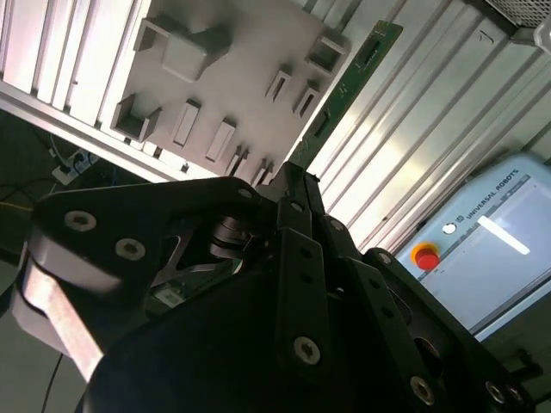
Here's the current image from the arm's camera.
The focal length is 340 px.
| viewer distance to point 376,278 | 10 centimeters |
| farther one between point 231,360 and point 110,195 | point 110,195 |
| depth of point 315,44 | 36 centimeters |
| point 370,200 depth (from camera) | 47 centimeters |
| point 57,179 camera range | 139 centimeters |
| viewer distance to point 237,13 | 35 centimeters |
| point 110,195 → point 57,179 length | 156 centimeters |
